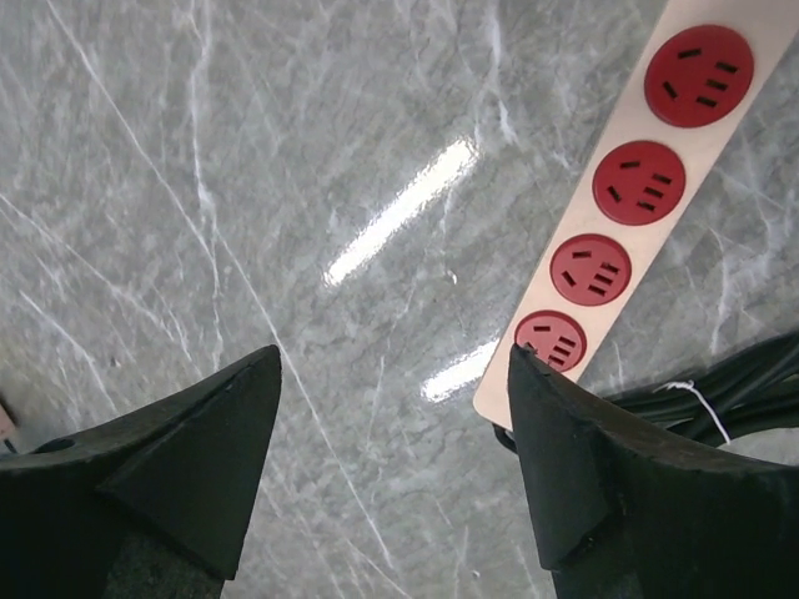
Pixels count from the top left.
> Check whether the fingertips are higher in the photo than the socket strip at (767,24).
no
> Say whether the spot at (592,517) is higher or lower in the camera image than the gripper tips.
lower
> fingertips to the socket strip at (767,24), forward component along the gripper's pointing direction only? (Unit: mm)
107
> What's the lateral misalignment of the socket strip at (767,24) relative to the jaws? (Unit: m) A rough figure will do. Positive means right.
+0.13
